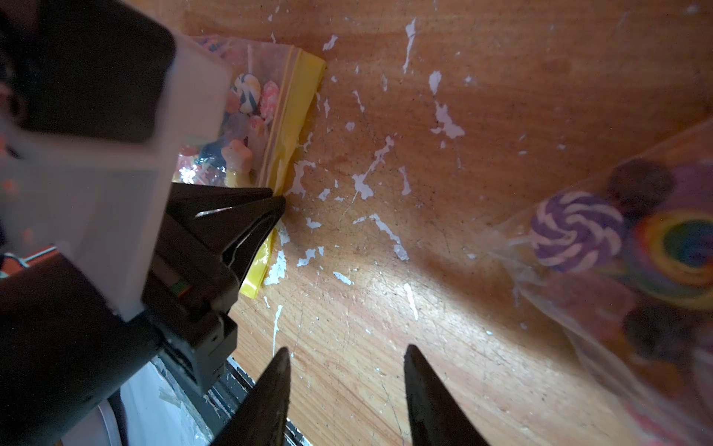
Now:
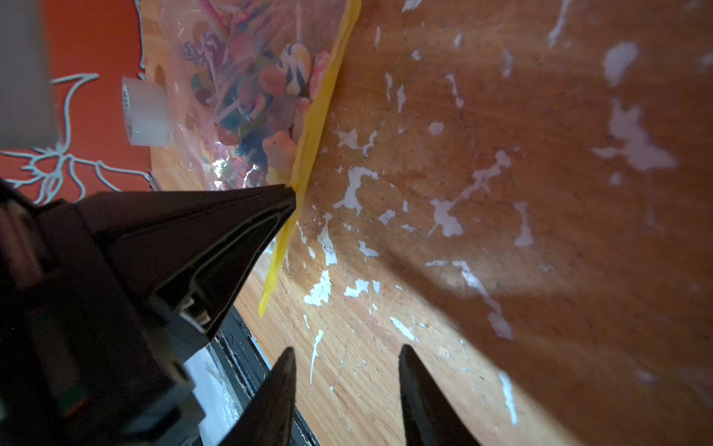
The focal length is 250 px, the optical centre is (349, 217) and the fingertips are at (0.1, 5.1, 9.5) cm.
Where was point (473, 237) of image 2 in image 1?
[379, 195]
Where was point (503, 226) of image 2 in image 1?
[394, 184]
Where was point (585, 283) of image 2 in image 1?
[438, 209]
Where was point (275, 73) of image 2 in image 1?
[231, 95]
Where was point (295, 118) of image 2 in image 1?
[249, 131]
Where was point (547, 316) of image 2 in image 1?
[423, 236]
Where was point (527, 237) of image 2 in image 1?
[408, 188]
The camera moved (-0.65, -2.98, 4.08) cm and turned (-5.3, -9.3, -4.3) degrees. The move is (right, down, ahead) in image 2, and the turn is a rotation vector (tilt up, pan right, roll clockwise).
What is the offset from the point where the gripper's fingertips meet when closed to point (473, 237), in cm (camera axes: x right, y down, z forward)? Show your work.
Match in image 1: (379, 195)
Lens distortion: small
With the camera's turn undone = (379, 195) rotated by (5.3, 9.3, 4.3) degrees = (425, 174)
Disparity in y = 174 - 237 = -63 px
Pixels from centre = 174 - 217 = -43 px
Depth = (focal length * move down - pixels from centre * move ahead) / disparity = (250 * (-2.98) - (-43) * 4.08) / (-63) = (-745 - (-175.44)) / (-63) = -569.56 / (-63) = 9.0 cm
Right of the camera = (x - centre x) * depth / focal length = (473 - 349) * 9.0 / 250 = 4.5 cm
Down from the camera = (y - centre y) * depth / focal length = (237 - 217) * 9.0 / 250 = 0.7 cm
From the fingertips = (right, down, depth) - fingertips = (4.5, 0.7, 9.0) - (0.1, 5.1, 9.5) = (4.4, -4.4, -0.5) cm
Would the fingertips close on that exact spot? no
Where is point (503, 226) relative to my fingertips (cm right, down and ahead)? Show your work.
Match in image 1: (394, 184)
Lens distortion: small
With the camera's turn undone = (394, 184) rotated by (5.3, 9.3, 4.3) degrees = (442, 163)
Disparity in y = 163 - 226 = -63 px
Pixels from centre = 163 - 217 = -54 px
Depth = (focal length * move down - pixels from centre * move ahead) / disparity = (250 * (-2.98) - (-54) * 4.08) / (-63) = (-745 - (-220.32)) / (-63) = -524.68 / (-63) = 8.3 cm
Right of the camera = (x - centre x) * depth / focal length = (503 - 349) * 8.3 / 250 = 5.1 cm
Down from the camera = (y - centre y) * depth / focal length = (226 - 217) * 8.3 / 250 = 0.3 cm
From the fingertips = (right, down, depth) - fingertips = (5.1, 0.3, 8.3) - (0.1, 5.1, 9.5) = (5.0, -4.8, -1.2) cm
Would the fingertips close on that exact spot? no
